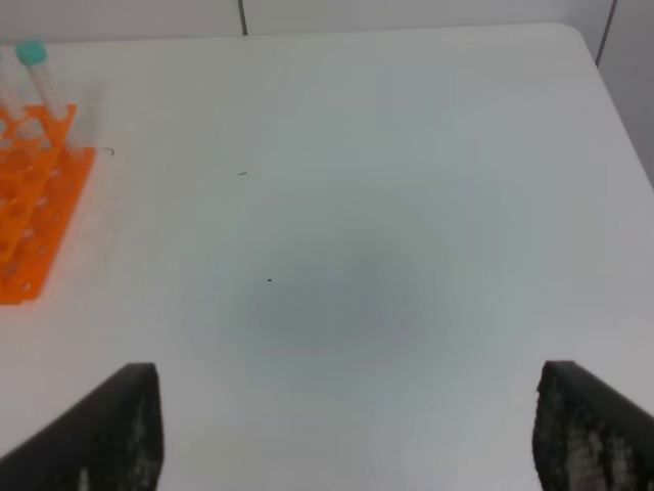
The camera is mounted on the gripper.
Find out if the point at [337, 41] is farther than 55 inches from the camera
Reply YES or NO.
NO.

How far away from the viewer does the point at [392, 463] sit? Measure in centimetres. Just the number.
37.3

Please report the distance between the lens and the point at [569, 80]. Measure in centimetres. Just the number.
61.3

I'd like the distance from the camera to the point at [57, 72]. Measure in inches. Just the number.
26.1

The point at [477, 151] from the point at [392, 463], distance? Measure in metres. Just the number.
0.296

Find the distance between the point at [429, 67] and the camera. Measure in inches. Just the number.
25.2

